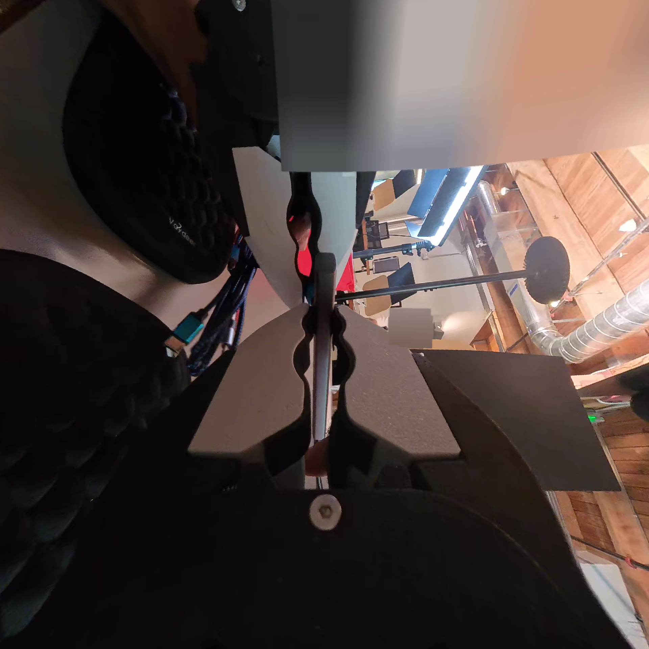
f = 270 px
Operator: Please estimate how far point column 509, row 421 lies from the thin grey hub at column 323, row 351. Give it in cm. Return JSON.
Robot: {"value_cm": 62}
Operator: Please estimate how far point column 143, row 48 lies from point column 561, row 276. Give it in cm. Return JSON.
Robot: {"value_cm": 198}
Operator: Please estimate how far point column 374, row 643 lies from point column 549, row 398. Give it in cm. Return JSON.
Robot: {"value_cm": 78}
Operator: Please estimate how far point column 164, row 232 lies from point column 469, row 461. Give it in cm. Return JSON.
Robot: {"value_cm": 18}
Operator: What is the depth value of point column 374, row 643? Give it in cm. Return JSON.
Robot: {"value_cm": 4}
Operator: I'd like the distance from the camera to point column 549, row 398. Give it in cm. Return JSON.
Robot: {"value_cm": 62}
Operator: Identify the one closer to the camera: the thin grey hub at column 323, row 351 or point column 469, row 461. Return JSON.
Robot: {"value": "point column 469, row 461"}
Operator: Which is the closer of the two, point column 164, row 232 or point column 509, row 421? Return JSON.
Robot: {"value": "point column 164, row 232"}
